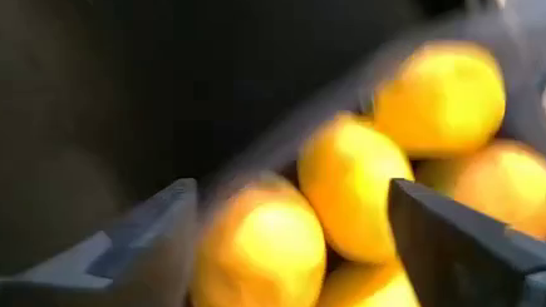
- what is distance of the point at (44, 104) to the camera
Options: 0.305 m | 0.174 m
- 0.174 m
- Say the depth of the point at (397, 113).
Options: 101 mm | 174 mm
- 174 mm
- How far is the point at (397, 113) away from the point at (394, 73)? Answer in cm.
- 1.7 cm
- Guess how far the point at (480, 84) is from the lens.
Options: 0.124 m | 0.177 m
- 0.177 m
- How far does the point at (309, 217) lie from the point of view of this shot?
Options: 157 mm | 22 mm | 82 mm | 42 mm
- 157 mm
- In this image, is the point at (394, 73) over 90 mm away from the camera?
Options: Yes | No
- Yes
